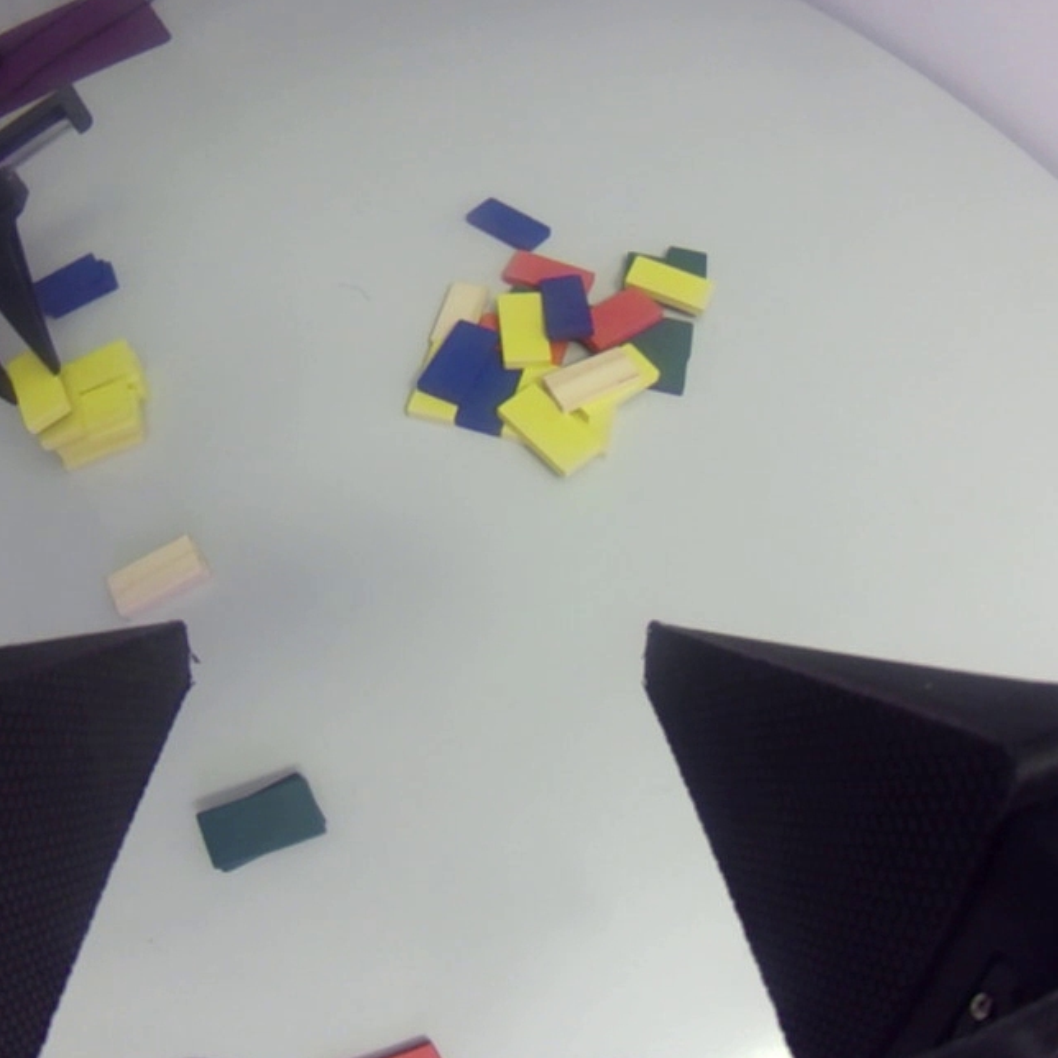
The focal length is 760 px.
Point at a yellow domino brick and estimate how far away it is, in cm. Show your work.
Position in the image: (677, 286)
Endpoints: (628, 269), (707, 300)
Size in the image = √((707 − 628)² + (300 − 269)²) = 85 px
True size ≈ 4.1 cm
Distance from the camera = focal length × true size ÷ size in the image = 760 × 4.1 ÷ 85 = 36.7 cm
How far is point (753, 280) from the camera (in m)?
0.363
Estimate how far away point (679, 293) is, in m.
0.346
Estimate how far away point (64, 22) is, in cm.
64.3
